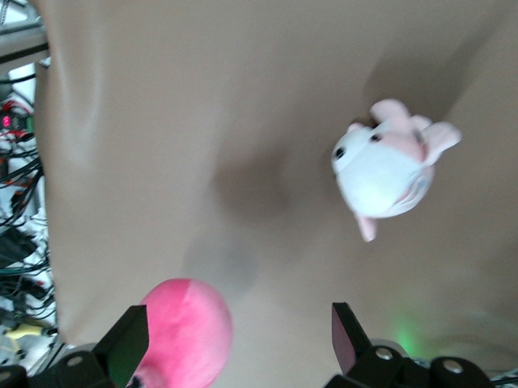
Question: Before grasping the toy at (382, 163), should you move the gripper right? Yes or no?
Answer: Yes.

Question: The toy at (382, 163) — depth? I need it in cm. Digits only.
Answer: 32.7

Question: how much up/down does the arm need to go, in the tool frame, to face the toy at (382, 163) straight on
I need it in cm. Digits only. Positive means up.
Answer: 7.3

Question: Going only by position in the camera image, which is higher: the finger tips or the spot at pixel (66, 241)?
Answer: The spot at pixel (66, 241).

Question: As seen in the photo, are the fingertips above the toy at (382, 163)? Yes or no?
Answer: No.

